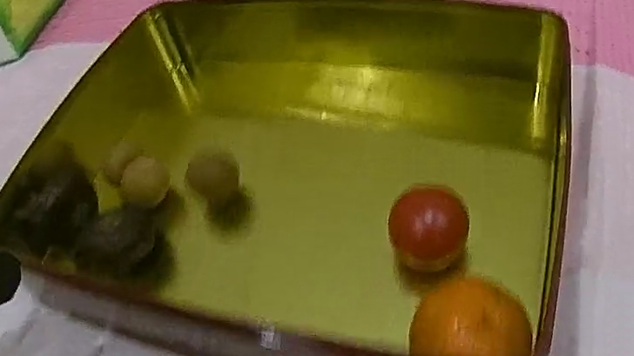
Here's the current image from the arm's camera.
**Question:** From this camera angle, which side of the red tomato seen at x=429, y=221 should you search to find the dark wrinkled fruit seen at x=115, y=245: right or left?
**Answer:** left

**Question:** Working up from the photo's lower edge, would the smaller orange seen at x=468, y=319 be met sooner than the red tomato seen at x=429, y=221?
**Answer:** yes

